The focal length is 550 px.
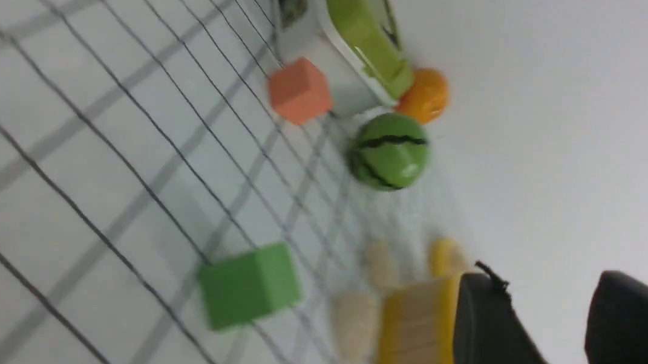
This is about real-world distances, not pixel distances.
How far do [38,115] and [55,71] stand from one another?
2.9 cm

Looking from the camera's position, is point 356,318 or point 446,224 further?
point 446,224

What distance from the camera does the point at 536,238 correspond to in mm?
896

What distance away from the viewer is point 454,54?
2.461 ft

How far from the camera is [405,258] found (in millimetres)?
566

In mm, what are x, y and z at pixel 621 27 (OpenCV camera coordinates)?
(386, -201, 705)

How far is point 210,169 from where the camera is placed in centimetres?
33.0

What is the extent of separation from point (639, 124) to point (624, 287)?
780 mm

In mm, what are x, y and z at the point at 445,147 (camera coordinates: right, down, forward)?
(186, -53, 830)

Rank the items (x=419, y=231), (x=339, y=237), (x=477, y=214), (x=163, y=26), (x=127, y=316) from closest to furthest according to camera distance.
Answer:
(x=127, y=316) < (x=163, y=26) < (x=339, y=237) < (x=419, y=231) < (x=477, y=214)

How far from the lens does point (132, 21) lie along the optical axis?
0.321m

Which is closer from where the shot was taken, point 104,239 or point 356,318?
point 104,239

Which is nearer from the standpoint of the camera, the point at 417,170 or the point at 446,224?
the point at 417,170

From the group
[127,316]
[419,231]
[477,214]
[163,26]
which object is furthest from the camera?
[477,214]

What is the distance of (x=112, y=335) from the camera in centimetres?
22.8

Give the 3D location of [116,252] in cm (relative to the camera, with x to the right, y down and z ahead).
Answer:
(-9.2, 3.1, 24.5)

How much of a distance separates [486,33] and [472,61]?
42 mm

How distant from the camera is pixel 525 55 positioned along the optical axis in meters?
0.739

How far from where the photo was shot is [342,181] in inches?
19.86

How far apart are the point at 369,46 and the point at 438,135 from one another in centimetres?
40.1

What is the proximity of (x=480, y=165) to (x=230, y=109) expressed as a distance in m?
0.555

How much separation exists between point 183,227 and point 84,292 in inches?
2.91

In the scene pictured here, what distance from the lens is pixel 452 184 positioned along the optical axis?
33.92 inches
